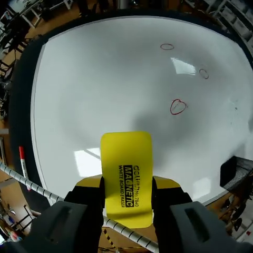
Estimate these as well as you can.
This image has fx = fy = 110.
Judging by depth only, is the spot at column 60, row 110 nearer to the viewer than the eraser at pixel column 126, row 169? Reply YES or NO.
NO
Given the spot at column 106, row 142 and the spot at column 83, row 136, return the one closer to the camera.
the spot at column 106, row 142
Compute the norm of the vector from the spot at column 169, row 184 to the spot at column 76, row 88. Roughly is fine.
232 millimetres
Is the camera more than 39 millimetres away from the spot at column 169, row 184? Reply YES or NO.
YES
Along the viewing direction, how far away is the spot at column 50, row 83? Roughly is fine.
213 millimetres
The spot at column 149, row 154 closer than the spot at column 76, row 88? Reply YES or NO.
YES
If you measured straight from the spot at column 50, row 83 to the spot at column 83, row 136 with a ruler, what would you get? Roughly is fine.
163 millimetres
